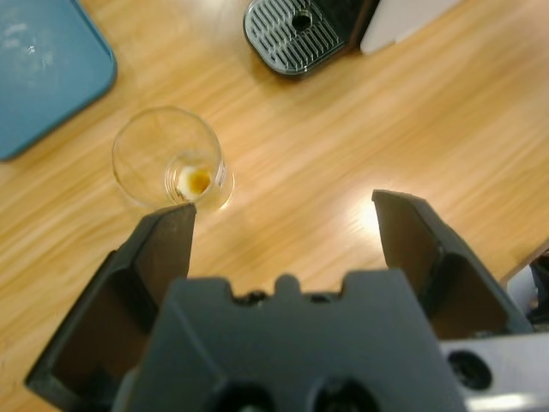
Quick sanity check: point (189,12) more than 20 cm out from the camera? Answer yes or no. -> yes
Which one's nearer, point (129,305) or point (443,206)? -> point (129,305)
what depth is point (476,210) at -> 26.1 cm
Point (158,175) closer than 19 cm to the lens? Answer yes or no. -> no
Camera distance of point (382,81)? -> 26.3 cm
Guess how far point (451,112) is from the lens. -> 26.5 cm
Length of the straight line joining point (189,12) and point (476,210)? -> 35.8 cm
